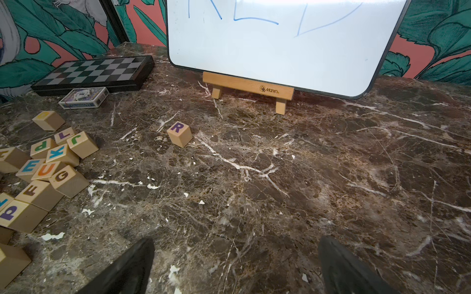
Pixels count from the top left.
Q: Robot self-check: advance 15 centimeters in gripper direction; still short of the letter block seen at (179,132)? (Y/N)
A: Y
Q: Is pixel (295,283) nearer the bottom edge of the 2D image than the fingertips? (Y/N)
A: Y
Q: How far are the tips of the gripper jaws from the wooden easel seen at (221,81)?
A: 31.9 centimeters
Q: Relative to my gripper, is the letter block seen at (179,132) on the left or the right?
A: Left
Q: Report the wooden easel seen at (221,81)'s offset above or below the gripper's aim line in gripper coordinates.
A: 5.6 centimeters up
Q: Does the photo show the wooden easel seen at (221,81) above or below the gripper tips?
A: Above
